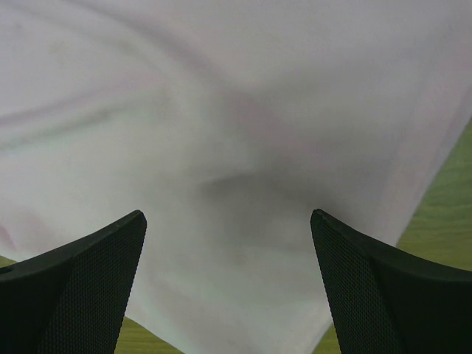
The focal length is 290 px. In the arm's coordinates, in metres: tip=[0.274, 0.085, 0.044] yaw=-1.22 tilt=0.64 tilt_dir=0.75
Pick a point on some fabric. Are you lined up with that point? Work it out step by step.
Fabric: pixel (226, 118)
Going straight down, the gripper lands at: (241, 197)
Offset right in the picture ≈ -0.008 m
Offset up in the picture ≈ 0.047 m
Picture right, in the arm's axes = (cos(yaw), sin(yaw)) = (cos(-1.22), sin(-1.22)) = (0.344, -0.939)
Picture up, in the arm's axes = (-sin(yaw), cos(yaw)) = (0.939, 0.344)
Move = offset right * picture right + offset up * picture up = -0.008 * (0.344, -0.939) + 0.047 * (0.939, 0.344) = (0.041, 0.024) m
New position = tip + move = (0.274, 0.085) + (0.041, 0.024) = (0.315, 0.109) m
Length of the move = sqrt(0.041^2 + 0.024^2) = 0.048 m
Lined up (within 0.02 m)? 0.048 >= 0.02, so no
